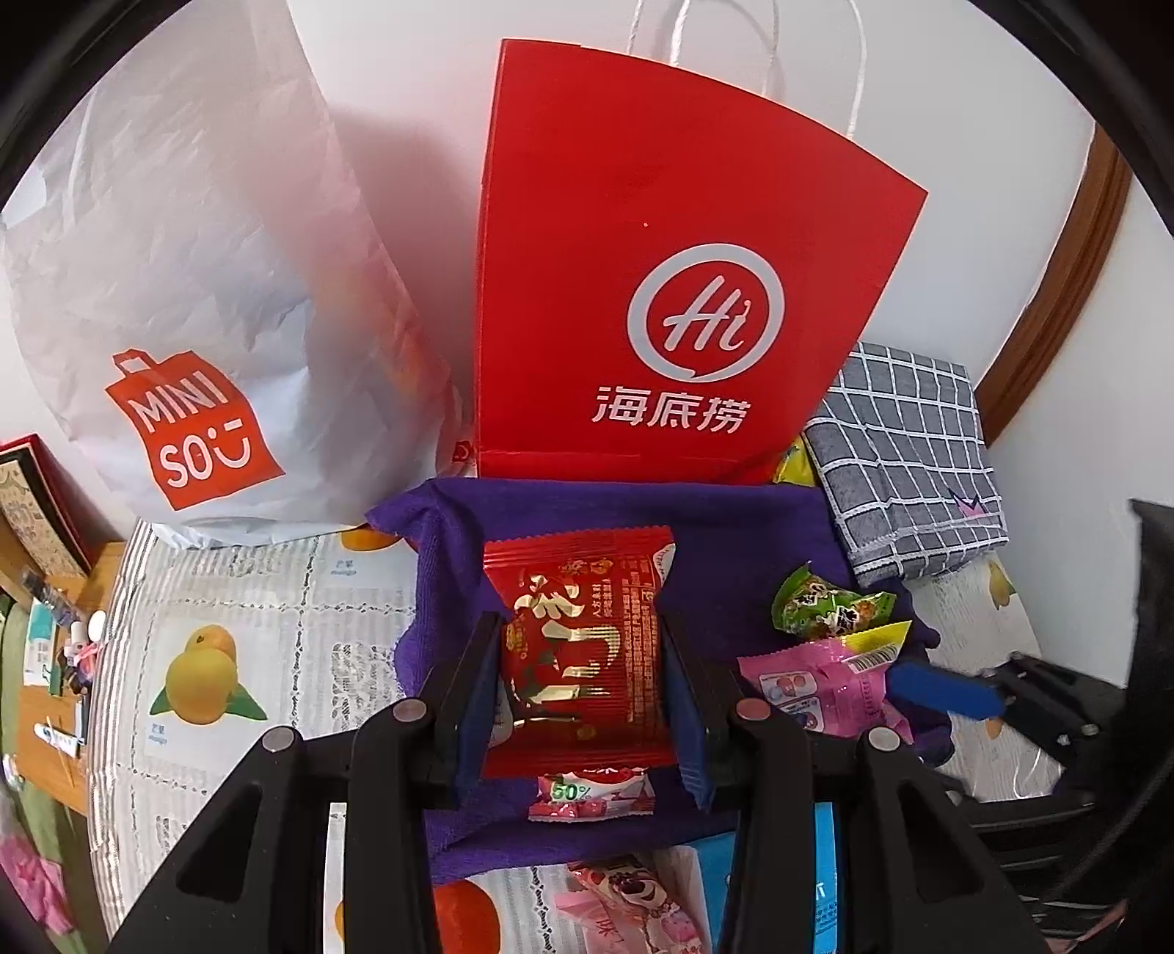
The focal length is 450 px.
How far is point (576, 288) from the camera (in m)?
0.186
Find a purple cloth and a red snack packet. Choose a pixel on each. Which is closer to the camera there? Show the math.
Purple cloth: pixel (734, 529), depth ≈ 31.7 cm
Red snack packet: pixel (580, 646), depth ≈ 10.4 cm
Depths: 10.4 < 31.7
Answer: red snack packet
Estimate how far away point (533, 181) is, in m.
0.142
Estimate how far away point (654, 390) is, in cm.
24.4
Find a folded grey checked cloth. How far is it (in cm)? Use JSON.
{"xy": [910, 456], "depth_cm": 34.6}
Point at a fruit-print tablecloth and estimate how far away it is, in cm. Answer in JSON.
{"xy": [221, 646], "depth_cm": 20.1}
